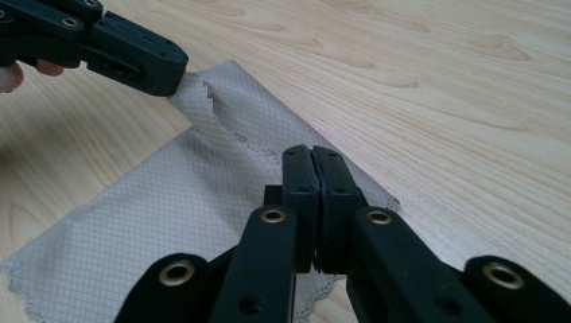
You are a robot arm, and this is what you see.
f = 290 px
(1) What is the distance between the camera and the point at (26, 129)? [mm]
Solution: About 212 mm
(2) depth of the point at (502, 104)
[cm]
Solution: About 17.3 cm
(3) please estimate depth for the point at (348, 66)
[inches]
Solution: About 8.2 in
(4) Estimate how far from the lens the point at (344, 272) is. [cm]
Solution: About 8.1 cm
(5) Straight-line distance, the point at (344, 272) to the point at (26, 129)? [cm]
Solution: About 25.0 cm
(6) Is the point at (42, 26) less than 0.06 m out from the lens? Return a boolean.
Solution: False
